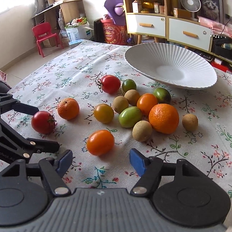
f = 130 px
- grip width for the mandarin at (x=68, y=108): 36 mm.
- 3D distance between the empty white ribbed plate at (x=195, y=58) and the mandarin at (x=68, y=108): 320 mm.
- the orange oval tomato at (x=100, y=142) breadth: 35 mm.
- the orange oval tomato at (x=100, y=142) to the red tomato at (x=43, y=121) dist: 94 mm.
